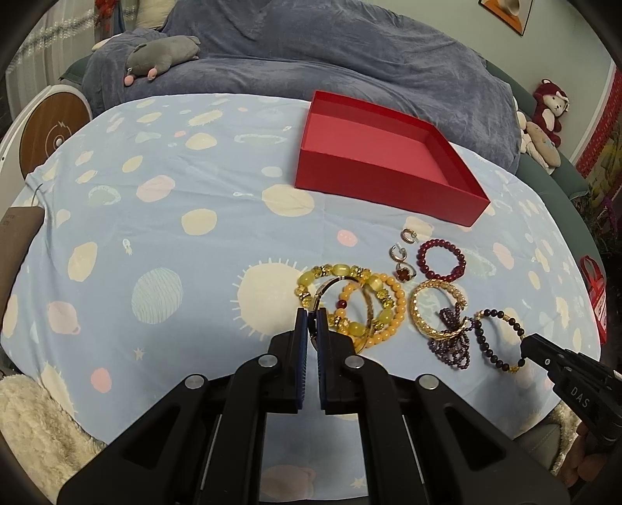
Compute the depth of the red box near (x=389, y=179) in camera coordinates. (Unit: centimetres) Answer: 23.0
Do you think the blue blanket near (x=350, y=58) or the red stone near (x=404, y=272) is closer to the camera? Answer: red stone
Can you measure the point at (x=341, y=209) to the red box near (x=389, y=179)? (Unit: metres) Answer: 0.060
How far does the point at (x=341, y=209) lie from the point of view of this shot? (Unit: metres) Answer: 0.243
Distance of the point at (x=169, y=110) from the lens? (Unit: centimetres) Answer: 35.1
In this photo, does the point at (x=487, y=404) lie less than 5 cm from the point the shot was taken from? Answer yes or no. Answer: No.
